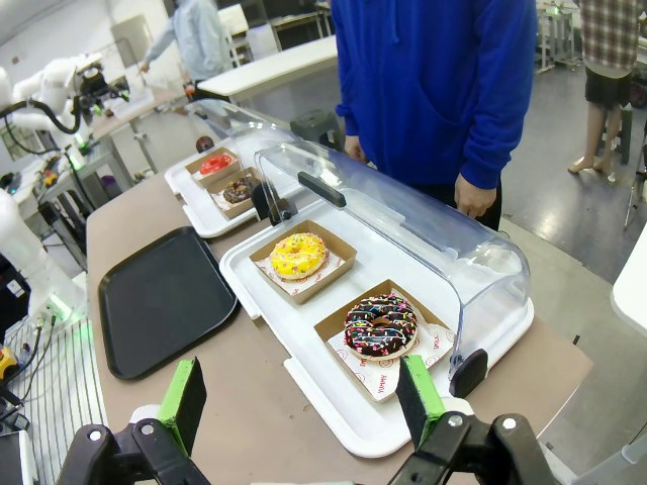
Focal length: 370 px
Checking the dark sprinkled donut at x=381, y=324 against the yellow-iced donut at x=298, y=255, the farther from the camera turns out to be the yellow-iced donut.
